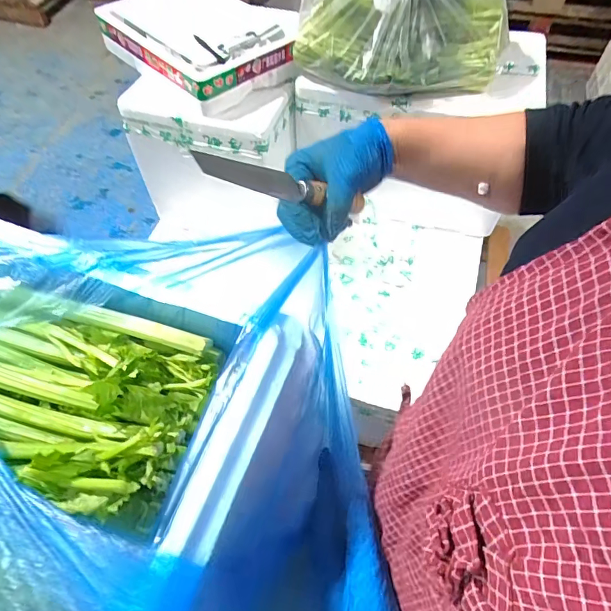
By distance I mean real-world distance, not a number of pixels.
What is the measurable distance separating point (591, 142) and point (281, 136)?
786mm

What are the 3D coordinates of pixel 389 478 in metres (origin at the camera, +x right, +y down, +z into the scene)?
(0.067, 0.137, 0.353)

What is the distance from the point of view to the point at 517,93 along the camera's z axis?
1035 mm

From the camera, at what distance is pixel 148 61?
99.0 cm

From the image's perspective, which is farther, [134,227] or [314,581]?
[134,227]

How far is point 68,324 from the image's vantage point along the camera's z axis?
0.400 metres

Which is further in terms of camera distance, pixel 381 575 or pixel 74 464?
pixel 381 575

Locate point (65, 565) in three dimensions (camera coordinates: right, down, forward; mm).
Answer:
(-142, 154, 263)

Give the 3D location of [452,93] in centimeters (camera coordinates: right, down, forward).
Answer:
(32.4, -46.6, 97.9)

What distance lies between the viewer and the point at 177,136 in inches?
39.55

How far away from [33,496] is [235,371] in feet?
0.485

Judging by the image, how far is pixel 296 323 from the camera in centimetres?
35.8

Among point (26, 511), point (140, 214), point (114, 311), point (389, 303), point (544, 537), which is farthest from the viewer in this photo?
point (140, 214)

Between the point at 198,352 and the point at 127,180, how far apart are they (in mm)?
2169

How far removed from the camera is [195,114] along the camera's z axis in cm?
95.0

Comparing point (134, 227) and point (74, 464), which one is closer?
point (74, 464)

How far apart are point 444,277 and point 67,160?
2100 millimetres

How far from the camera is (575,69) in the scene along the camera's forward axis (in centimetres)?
227.0

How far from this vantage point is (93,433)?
0.333 metres

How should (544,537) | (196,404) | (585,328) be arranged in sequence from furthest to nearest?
1. (196,404)
2. (585,328)
3. (544,537)

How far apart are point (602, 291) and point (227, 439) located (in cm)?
23.8

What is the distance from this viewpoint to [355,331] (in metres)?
1.233

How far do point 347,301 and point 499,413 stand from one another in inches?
37.53
